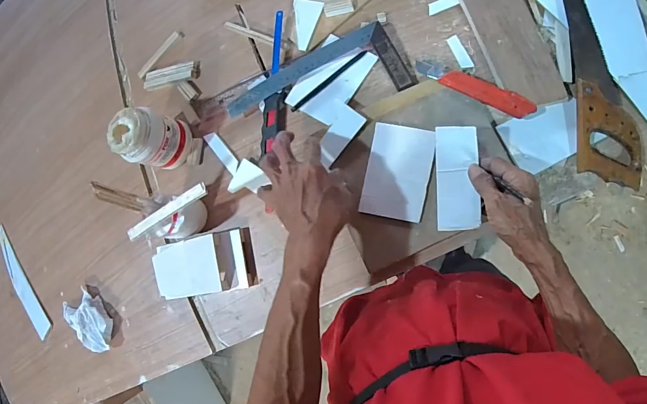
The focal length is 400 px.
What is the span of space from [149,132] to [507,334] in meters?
0.514

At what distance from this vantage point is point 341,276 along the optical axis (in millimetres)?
551

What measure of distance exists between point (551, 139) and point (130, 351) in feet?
2.552

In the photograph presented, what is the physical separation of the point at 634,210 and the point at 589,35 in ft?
3.310

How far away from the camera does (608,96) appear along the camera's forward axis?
18.03 inches

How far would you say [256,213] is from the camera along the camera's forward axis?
59.3 cm

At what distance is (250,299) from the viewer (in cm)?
58.9

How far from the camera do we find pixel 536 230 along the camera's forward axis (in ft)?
1.227

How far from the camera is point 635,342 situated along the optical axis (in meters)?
1.111

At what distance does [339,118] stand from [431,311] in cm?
28.9

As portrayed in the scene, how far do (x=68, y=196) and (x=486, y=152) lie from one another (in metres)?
0.750

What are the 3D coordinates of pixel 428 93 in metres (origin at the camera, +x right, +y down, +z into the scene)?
(0.139, -0.153, 0.527)

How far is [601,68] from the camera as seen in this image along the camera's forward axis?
0.462m

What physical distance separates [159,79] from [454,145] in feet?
1.620

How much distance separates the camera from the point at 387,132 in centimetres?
53.3

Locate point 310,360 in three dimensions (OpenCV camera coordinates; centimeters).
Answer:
(-1.7, 16.1, 39.0)

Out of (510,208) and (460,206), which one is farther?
(460,206)

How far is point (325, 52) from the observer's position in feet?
1.877

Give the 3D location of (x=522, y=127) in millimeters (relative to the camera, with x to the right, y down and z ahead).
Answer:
(266, -110, 498)
